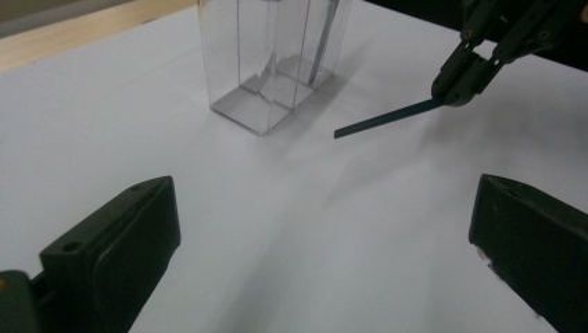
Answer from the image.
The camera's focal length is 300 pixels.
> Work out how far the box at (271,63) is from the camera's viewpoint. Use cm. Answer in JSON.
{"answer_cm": 19.4}
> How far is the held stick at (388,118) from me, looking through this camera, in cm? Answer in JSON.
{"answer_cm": 21.4}
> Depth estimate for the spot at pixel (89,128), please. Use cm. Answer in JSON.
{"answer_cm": 22.2}
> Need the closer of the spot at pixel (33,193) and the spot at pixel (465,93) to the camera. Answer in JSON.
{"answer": "spot at pixel (33,193)"}
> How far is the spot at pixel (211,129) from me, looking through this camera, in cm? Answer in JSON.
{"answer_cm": 23.7}
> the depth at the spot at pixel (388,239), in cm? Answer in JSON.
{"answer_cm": 19.0}
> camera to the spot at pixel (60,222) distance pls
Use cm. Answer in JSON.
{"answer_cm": 17.1}
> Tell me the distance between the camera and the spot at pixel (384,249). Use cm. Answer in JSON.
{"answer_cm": 18.5}
